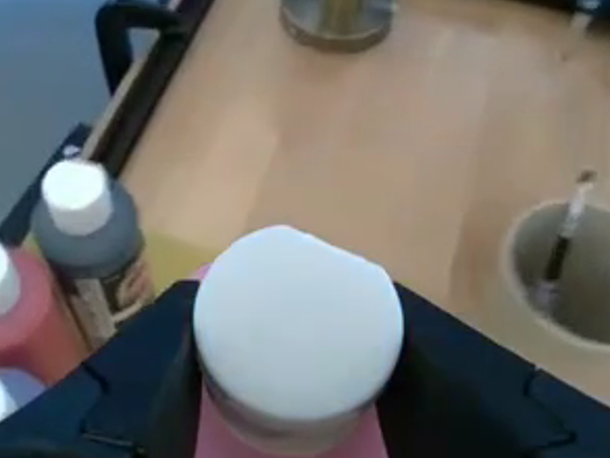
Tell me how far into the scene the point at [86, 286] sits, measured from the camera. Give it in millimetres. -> About 308mm.
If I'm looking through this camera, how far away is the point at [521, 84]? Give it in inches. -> The point at [521, 84] sits about 22.1in away.
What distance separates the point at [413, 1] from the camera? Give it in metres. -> Maybe 0.606m.
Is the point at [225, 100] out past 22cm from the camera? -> Yes
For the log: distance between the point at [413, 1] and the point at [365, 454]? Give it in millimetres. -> My estimate is 559mm.
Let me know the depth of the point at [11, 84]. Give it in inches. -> Its depth is about 63.5in.
